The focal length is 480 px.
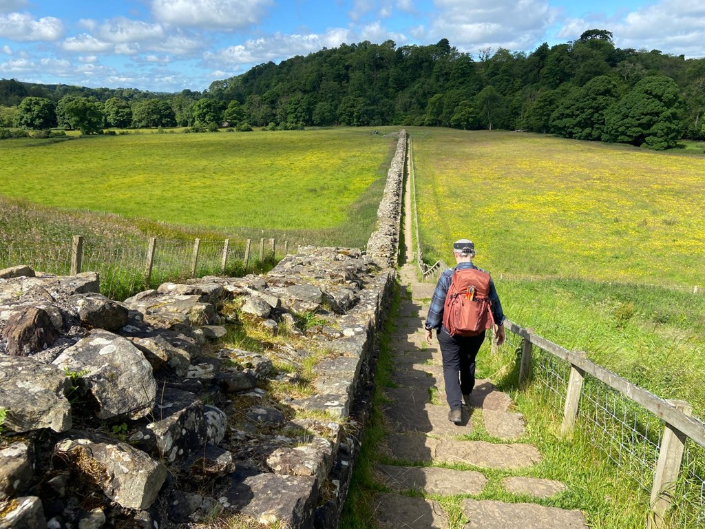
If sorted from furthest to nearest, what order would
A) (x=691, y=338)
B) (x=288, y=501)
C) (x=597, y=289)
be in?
(x=597, y=289) > (x=691, y=338) > (x=288, y=501)

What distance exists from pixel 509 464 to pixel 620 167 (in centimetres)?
5862

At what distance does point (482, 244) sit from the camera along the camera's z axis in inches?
1110

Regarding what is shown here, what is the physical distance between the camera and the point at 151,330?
412 cm

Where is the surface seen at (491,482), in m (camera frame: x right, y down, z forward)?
(1.26, 1.97, 4.39)

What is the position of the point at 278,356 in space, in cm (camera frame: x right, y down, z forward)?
(-81, 100, 529)

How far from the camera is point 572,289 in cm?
1667

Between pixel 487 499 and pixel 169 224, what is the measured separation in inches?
939

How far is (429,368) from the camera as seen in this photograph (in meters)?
7.84

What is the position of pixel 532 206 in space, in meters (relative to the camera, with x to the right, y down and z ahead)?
(14.16, -4.57, 38.12)

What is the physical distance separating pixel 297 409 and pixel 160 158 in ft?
199

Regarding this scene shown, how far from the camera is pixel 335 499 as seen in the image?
11.5ft

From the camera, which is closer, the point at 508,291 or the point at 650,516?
the point at 650,516

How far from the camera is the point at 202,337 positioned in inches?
193

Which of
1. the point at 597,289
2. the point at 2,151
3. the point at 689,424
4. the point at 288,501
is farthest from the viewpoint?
the point at 2,151

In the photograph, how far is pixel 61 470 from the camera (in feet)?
7.65

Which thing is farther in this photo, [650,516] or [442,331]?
[442,331]

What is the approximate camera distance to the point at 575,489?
4.27 metres

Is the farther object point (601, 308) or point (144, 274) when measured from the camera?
point (601, 308)

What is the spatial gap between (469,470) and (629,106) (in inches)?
3350

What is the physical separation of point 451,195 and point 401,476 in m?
38.5

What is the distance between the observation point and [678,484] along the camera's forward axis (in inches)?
143

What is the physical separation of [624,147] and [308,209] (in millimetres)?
56484
